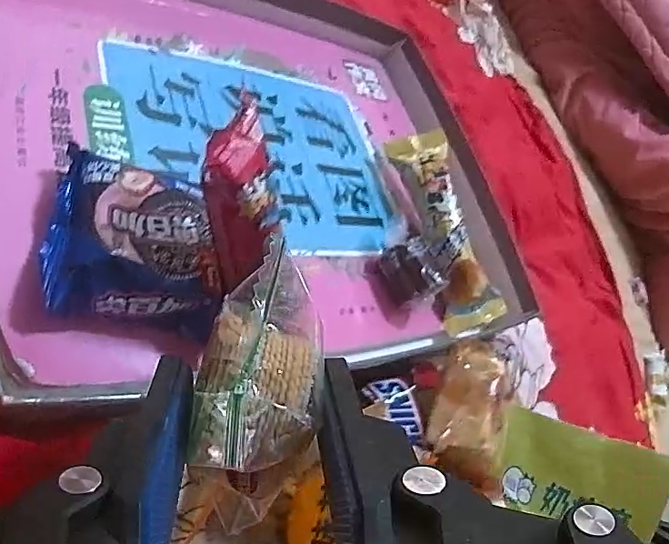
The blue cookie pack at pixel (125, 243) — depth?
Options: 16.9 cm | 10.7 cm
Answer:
16.9 cm
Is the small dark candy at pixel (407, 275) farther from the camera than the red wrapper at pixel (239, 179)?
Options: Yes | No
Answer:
Yes
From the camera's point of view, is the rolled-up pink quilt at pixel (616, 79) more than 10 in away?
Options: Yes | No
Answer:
Yes
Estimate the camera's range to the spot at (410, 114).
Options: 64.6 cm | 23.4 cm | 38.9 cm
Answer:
38.9 cm
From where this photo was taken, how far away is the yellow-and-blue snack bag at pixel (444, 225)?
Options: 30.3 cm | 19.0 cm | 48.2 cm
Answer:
30.3 cm
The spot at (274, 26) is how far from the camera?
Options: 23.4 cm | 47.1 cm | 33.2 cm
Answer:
33.2 cm
